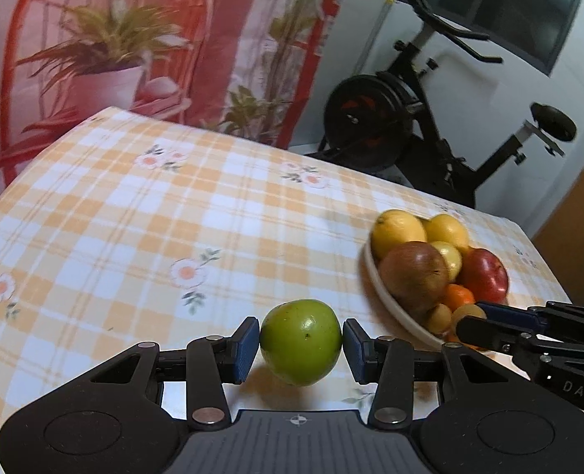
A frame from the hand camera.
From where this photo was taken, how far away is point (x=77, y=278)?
Roughly 19.7 centimeters.

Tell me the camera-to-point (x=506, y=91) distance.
Roughly 103.8 centimeters.

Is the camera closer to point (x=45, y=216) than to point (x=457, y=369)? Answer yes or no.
No.

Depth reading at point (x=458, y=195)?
Roughly 113.3 centimeters.

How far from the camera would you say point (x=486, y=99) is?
Roughly 112.1 centimeters.

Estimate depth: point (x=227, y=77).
Roughly 65.7 centimeters.

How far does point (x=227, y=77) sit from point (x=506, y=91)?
Roughly 121.7 centimeters.

